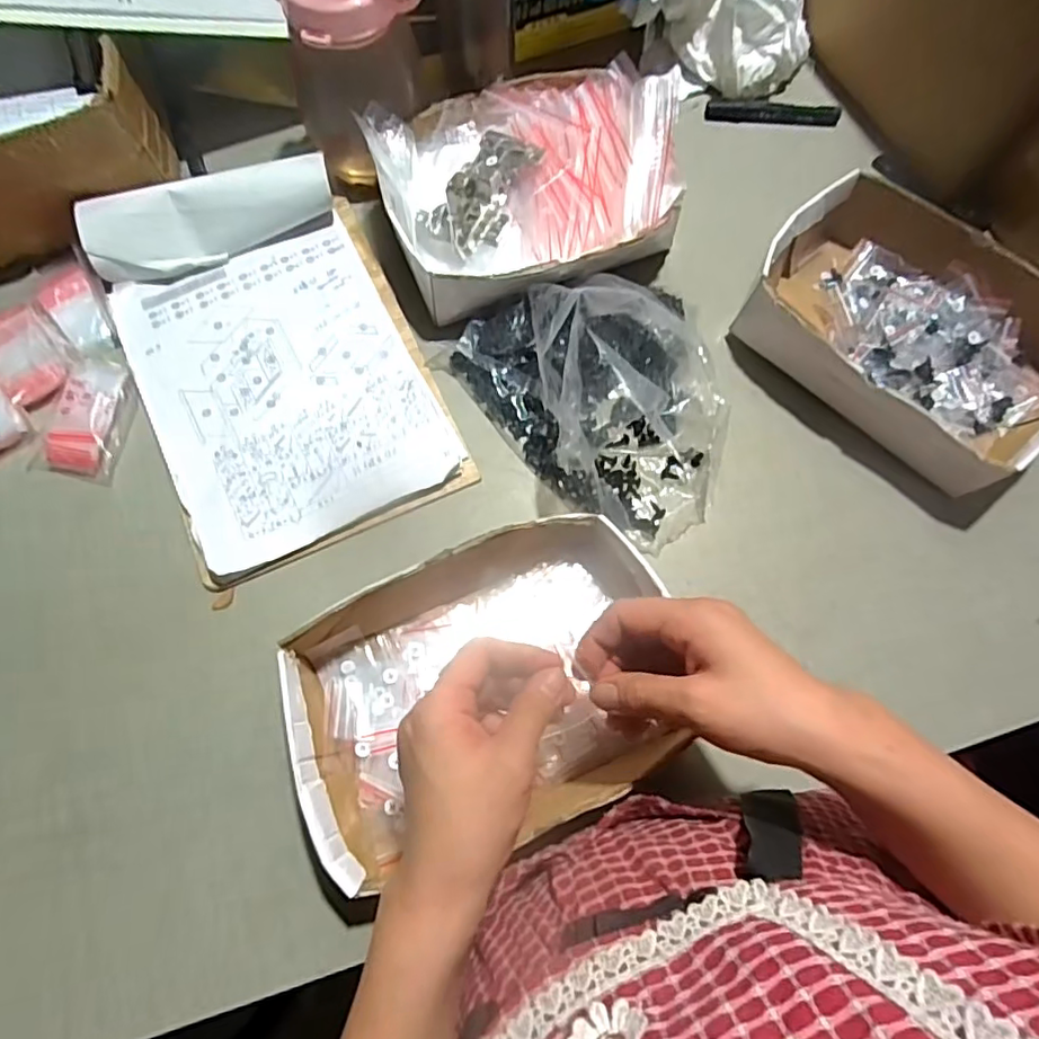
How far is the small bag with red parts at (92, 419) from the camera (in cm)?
51.9
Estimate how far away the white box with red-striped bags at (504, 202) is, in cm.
55.9
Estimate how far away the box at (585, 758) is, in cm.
44.1
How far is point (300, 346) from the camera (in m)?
0.51
